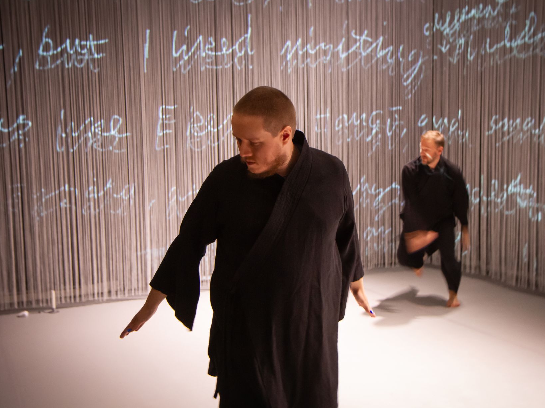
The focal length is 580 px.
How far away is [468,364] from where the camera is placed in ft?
9.79

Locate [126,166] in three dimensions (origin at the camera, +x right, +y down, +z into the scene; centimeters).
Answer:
(-100, -26, 401)

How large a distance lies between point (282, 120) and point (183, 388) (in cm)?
169

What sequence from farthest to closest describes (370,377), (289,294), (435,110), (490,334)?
(435,110)
(490,334)
(370,377)
(289,294)

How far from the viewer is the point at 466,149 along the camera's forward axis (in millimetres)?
4647

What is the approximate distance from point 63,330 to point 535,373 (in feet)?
8.70

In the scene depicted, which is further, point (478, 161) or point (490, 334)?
point (478, 161)

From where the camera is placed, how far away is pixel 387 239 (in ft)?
16.3

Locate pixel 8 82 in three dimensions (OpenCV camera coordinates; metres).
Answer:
(-1.65, -0.76, 3.66)

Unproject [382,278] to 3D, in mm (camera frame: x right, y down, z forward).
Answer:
(883, 594, 4667)

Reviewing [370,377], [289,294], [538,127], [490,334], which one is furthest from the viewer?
[538,127]

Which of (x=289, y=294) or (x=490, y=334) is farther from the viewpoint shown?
(x=490, y=334)

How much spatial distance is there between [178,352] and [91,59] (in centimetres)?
199

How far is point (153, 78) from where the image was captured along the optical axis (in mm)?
4019

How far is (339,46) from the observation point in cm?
459

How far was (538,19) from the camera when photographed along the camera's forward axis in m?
3.96

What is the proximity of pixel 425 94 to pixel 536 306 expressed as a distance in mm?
1979

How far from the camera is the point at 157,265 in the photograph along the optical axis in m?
4.21

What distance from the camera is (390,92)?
4841mm

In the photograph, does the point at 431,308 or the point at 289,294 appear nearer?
the point at 289,294

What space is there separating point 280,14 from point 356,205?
1.64 meters

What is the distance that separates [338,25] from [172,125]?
5.12ft

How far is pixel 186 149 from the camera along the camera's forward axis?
164 inches
